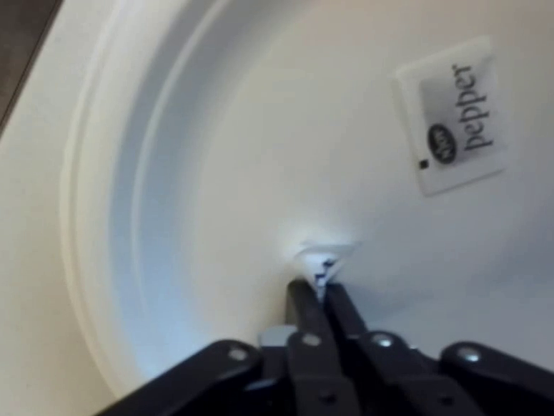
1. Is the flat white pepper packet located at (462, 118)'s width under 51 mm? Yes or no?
Yes.
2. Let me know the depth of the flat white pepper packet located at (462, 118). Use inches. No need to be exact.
6 in.
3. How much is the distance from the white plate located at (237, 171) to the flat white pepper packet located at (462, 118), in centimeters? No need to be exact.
7 cm.
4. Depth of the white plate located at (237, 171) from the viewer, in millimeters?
155 mm.
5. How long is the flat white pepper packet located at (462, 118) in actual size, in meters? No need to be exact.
0.04 m.
